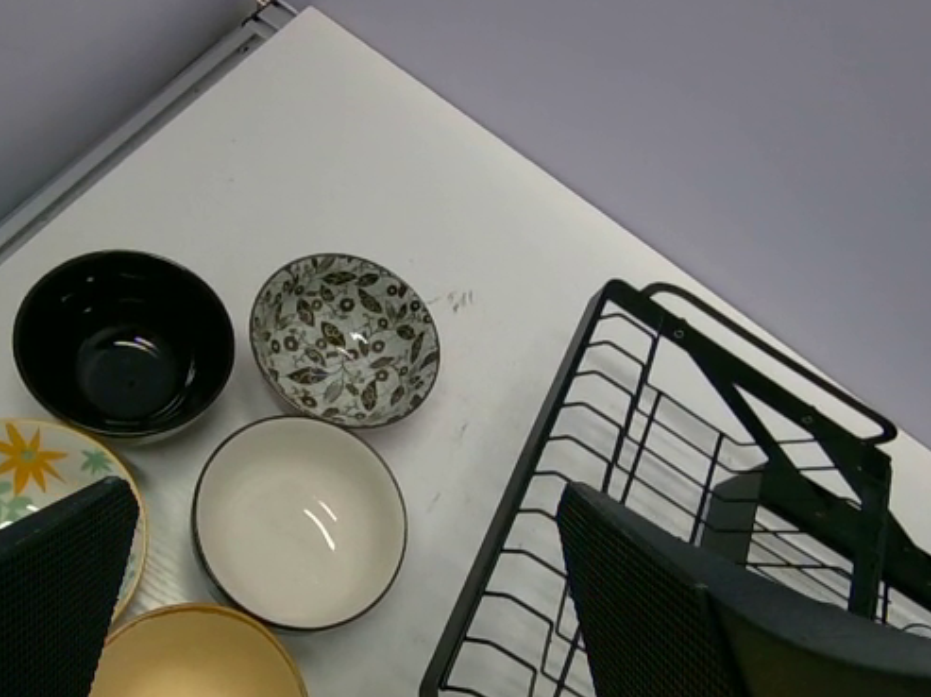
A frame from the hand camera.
Are the gripper fingertips closer than 610 mm to the white bowl seen at (297, 514)?
A) Yes
B) No
Answer:
A
How much does the wrist need to advance for the fingertips to be even with the leaf-patterned bowl seen at (344, 340)?
A) 488 mm
B) 267 mm
Answer:
B
